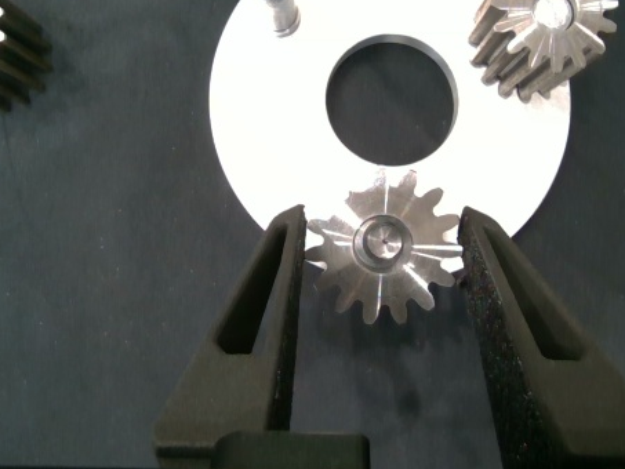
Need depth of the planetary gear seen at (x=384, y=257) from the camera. approximately 11.9 cm
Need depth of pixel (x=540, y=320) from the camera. approximately 8.7 cm
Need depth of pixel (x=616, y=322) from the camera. approximately 16.6 cm
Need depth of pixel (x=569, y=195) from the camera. approximately 16.7 cm
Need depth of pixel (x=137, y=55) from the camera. approximately 17.5 cm
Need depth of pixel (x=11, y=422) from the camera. approximately 17.5 cm
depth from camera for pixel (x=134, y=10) approximately 17.6 cm
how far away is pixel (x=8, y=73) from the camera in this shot approximately 16.3 cm
